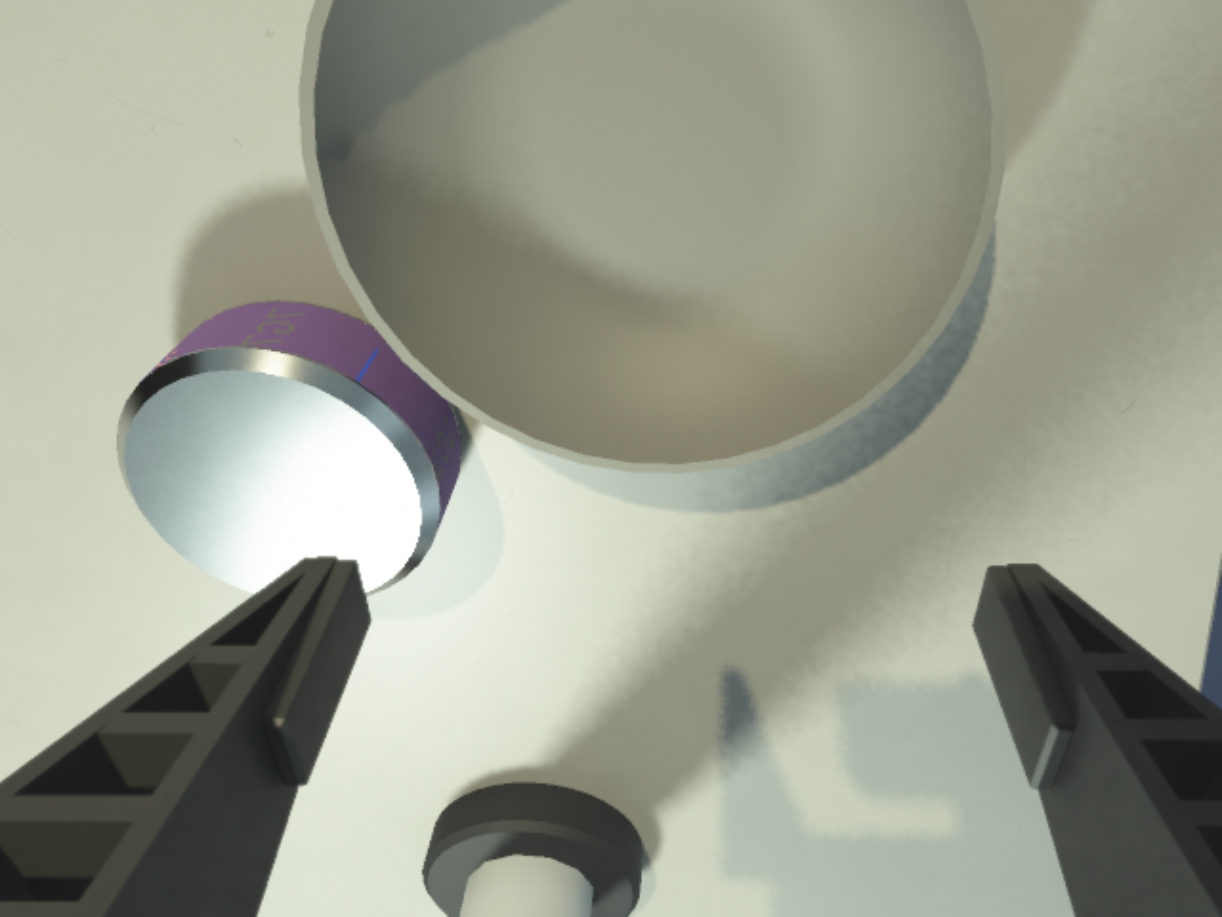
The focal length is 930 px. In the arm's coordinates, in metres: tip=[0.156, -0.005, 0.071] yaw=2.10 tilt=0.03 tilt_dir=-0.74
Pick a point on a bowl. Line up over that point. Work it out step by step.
Bowl: at (655, 207)
Going straight down, the gripper lands at: (697, 172)
Error right in the picture ≈ -0.010 m
Error up in the picture ≈ -0.009 m
Picture right, in the arm's axes = (cos(yaw), sin(yaw)) = (cos(2.10), sin(2.10)) = (-0.505, 0.863)
Picture up, in the arm's axes = (-sin(yaw), cos(yaw)) = (-0.863, -0.505)
Move = error right * picture right + error up * picture up = -0.010 * (-0.505, 0.863) + (-0.009) * (-0.863, -0.505) = (0.013, -0.004) m
Target = tip + move = (0.156, -0.005) + (0.013, -0.004) = (0.169, -0.009) m
Distance to move = sqrt(0.013^2 + (-0.004)^2) = 0.014 m
Lined up to begin with (within 0.02 m)? 0.014 < 0.02, so yes
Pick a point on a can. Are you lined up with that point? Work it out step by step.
Can: at (289, 447)
Going straight down, the gripper lands at: (697, 172)
Error right in the picture ≈ -0.103 m
Error up in the picture ≈ -0.065 m
Picture right, in the arm's axes = (cos(yaw), sin(yaw)) = (cos(2.10), sin(2.10)) = (-0.505, 0.863)
Picture up, in the arm's axes = (-sin(yaw), cos(yaw)) = (-0.863, -0.505)
Move = error right * picture right + error up * picture up = -0.103 * (-0.505, 0.863) + (-0.065) * (-0.863, -0.505) = (0.108, -0.056) m
Target = tip + move = (0.156, -0.005) + (0.108, -0.056) = (0.264, -0.061) m
Distance to move = sqrt(0.108^2 + (-0.056)^2) = 0.122 m
Lined up (within 0.02 m)? 0.122 >= 0.02, so no
